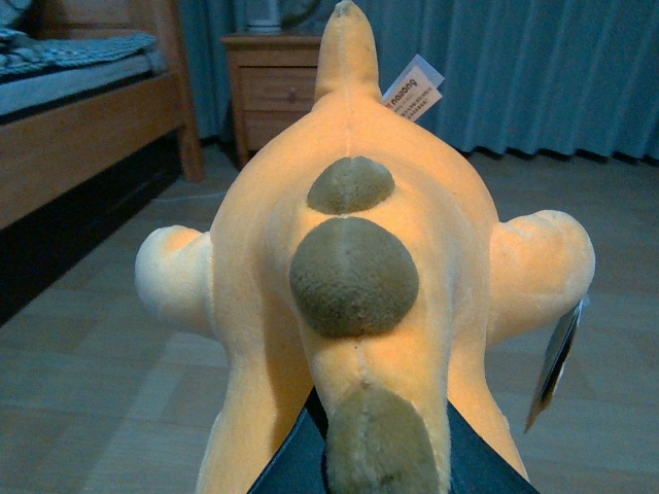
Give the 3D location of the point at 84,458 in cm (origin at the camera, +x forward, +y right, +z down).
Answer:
(65.6, -39.5, 33.5)

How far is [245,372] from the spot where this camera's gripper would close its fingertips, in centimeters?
4.0

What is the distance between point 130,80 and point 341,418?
1.388 meters

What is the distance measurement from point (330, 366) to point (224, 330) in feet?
0.243

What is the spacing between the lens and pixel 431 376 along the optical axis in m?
0.067

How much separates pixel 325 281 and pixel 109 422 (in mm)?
802

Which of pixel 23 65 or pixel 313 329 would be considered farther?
pixel 23 65

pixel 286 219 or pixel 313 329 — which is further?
pixel 286 219

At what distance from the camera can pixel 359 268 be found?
0.065m

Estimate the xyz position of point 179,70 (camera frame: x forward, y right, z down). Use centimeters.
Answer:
(136.5, -50.2, -60.8)

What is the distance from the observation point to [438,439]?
0.064 m

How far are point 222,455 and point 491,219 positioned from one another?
0.389 feet

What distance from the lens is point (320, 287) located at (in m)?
0.066

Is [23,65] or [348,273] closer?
[348,273]

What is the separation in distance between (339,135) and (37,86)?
3.376 feet

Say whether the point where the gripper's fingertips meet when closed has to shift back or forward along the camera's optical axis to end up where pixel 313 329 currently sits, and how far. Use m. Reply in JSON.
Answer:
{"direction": "back", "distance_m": 0.031}

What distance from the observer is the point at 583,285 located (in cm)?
15.1

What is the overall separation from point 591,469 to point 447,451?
2.507 feet

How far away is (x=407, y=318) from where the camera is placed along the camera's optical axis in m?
0.069

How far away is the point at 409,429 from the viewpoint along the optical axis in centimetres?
6.0

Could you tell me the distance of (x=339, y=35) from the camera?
178 mm

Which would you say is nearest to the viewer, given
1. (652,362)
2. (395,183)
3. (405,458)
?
(405,458)

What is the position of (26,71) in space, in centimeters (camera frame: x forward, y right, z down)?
(90.2, -67.3, -40.0)

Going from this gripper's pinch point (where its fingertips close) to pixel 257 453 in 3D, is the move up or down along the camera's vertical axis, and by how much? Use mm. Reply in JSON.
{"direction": "down", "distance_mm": 31}

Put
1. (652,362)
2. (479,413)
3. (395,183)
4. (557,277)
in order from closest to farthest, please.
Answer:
(395,183) < (479,413) < (557,277) < (652,362)

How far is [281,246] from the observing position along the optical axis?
0.089 m

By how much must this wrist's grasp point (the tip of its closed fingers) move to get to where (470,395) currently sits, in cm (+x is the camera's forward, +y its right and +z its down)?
(1.4, 3.2, 1.8)
